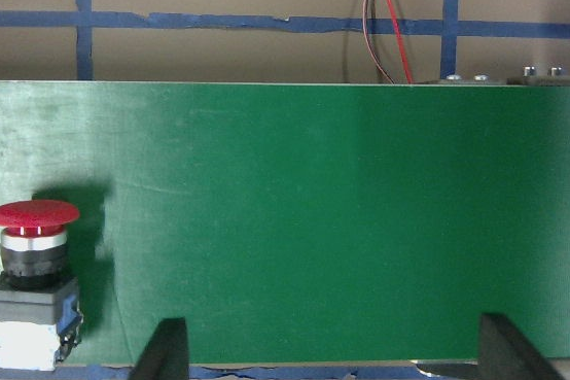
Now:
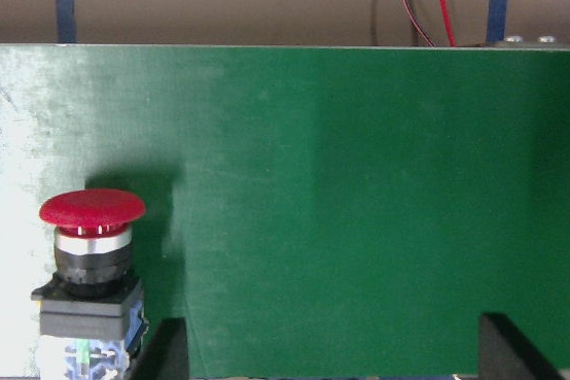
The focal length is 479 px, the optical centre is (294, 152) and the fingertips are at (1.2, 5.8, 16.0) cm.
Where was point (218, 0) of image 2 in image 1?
[214, 44]
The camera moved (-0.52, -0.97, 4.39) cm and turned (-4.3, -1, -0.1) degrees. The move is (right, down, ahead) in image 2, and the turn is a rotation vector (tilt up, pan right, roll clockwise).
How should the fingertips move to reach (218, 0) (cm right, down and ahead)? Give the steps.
In image 1: (214, 44)
Lens distortion: small
With the camera's turn undone = (214, 44) rotated by (4.3, 1, 0.1) degrees = (221, 6)
Shift in y = 6 - 0 = 6 px, too small to triangulate
Depth ≈ 26.0 cm
Right of the camera = (x - centre x) × depth / focal length = (218 - 294) × 26.0 / 479 = -4.1 cm
Down from the camera = (y - centre y) × depth / focal length = (0 - 152) × 26.0 / 479 = -8.3 cm
Offset = (right, down, depth) - fingertips = (-4.1, -8.3, 26.0) - (1.2, 5.8, 16.0) = (-5.3, -14.1, 10.0) cm
Would closing now pinch that exact spot? no
